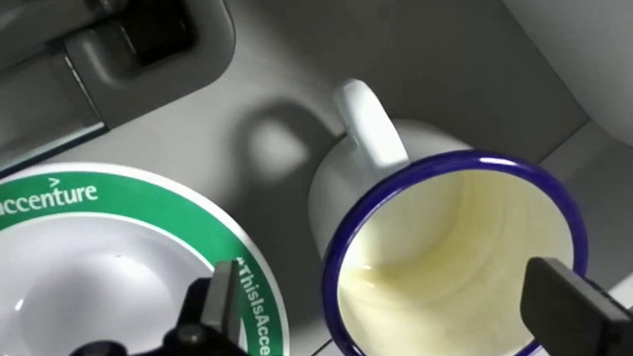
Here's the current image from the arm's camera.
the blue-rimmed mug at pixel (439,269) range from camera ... 9.8 inches
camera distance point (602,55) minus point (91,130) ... 2.1 inches
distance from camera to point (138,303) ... 8.7 inches
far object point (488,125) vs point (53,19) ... point (488,125)
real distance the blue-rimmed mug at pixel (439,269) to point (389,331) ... 2.0 inches
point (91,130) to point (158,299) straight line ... 3.8 inches
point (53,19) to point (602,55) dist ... 7.5 inches
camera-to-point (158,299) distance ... 8.8 inches
